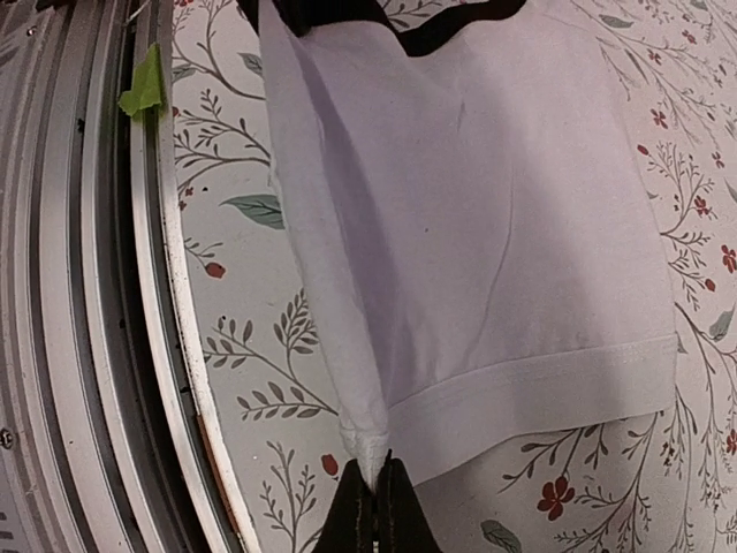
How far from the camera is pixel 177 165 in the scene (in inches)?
6.24

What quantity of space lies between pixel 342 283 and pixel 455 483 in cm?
9.3

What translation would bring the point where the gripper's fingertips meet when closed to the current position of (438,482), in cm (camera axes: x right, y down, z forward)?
(2.4, 2.7, 4.1)

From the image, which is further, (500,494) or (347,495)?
(500,494)

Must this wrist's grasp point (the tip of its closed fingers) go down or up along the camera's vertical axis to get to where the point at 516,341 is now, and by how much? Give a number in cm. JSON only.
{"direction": "up", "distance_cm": 2.8}

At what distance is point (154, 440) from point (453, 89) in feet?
0.66

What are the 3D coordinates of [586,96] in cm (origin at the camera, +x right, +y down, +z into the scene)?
(9.8, -8.0, 14.7)

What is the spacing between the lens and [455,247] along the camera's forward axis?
0.458 ft

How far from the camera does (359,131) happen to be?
14.6cm

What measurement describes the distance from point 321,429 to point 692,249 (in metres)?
0.20

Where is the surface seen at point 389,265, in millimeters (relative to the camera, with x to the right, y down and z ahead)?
(7, -3, 142)

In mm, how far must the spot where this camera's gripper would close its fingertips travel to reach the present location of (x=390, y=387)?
41

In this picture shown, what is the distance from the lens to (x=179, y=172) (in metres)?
0.16

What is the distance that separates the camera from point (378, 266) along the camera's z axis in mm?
141

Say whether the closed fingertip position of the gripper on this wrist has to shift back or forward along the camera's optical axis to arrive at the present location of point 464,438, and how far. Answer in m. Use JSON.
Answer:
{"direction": "forward", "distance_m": 0.038}

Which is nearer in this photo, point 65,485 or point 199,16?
point 65,485

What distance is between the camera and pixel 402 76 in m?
0.15

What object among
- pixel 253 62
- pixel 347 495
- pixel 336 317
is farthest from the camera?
pixel 253 62

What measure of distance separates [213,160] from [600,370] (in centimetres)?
18.2

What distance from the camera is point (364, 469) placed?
3.33 inches

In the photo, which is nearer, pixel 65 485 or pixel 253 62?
pixel 65 485

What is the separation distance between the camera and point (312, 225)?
10.6cm

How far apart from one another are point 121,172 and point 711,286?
32.5 centimetres

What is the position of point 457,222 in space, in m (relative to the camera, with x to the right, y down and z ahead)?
(0.032, -0.019, 0.141)

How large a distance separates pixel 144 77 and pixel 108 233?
99mm

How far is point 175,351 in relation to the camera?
6.54 inches

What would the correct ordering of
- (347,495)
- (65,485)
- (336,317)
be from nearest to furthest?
(347,495) → (336,317) → (65,485)
